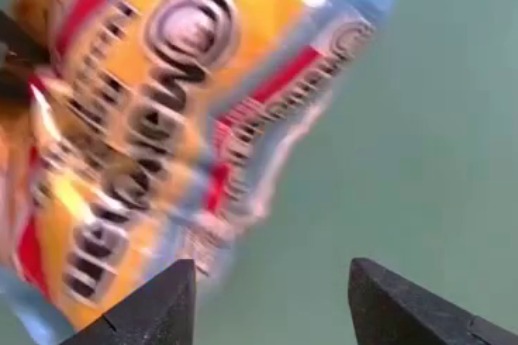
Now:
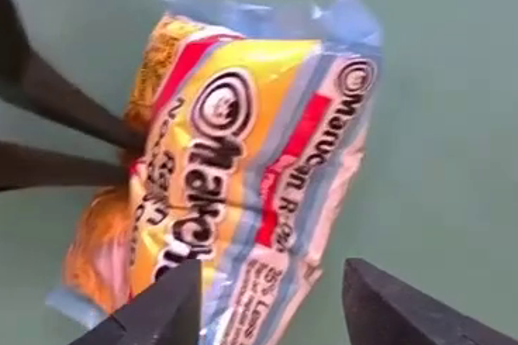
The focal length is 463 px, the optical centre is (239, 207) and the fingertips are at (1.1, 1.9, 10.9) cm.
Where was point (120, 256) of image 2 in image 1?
[3, 189]
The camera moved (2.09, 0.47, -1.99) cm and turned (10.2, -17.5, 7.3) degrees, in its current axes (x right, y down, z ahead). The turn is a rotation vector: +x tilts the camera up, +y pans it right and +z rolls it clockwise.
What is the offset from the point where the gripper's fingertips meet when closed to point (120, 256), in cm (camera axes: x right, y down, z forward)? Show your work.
Match in image 1: (3, 189)
Lens distortion: small
Without the rotation = (3, 189) rotated by (-10.2, 17.5, -7.3) degrees = (164, 289)
Shift in x = 164 - 120 = 44 px
Pixels from centre = 164 - 239 = -75 px
Depth = (focal length · move right - pixels from centre · move ahead) / shift = (463 · 2.09 - (-75) · (-1.99)) / 44 = (967.67 - 149.25) / 44 = 818.42 / 44 = 18.6 cm
Right of the camera = (x - centre x) · depth / focal length = (120 - 239) · 18.6 / 463 = -4.8 cm
Down from the camera = (y - centre y) · depth / focal length = (256 - 207) · 18.6 / 463 = 2.0 cm
Offset = (right, down, depth) - fingertips = (-4.8, 2.0, 18.6) - (1.1, 1.9, 10.9) = (-5.9, 0.1, 7.7) cm
Between the fingers? no
